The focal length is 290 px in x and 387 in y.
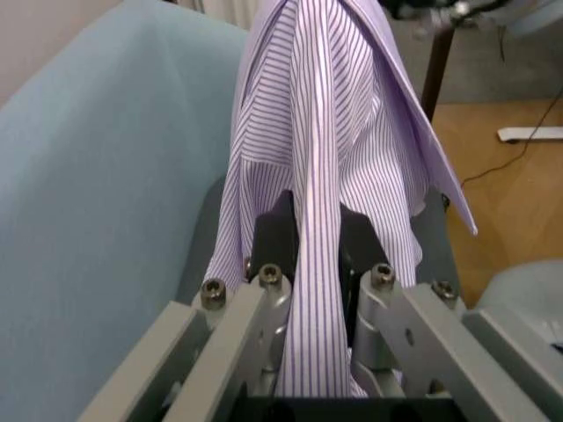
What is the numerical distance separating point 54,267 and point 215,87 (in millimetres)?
414

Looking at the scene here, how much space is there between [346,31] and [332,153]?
58 mm

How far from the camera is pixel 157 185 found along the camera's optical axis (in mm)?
613

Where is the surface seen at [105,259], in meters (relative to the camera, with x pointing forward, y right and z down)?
(0.487, -0.299, 0.062)

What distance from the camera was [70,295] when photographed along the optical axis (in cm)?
42.5

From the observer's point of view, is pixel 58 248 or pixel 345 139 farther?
pixel 58 248

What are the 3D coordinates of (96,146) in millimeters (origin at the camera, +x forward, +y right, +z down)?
(479, -309, -83)

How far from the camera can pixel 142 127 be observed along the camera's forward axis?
577 mm

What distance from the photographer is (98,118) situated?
1.600 ft

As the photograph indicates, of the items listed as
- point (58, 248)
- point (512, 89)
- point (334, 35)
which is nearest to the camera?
point (334, 35)

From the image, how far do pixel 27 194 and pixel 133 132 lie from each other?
0.672 ft

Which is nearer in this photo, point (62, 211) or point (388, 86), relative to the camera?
point (388, 86)

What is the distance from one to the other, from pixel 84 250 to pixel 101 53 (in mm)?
280

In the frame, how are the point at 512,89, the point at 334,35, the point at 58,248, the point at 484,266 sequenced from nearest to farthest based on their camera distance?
the point at 334,35 → the point at 58,248 → the point at 484,266 → the point at 512,89

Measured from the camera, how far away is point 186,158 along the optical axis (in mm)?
709

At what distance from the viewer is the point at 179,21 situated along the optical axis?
2.087 feet

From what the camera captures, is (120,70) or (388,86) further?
(120,70)

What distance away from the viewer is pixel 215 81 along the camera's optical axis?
0.655 meters

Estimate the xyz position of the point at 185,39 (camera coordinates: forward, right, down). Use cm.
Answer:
(63.4, -21.0, -28.9)

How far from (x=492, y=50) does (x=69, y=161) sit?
207.7 cm

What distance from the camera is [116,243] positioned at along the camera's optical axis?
0.510m

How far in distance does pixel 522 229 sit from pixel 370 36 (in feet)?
3.996

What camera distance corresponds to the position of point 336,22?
0.472ft
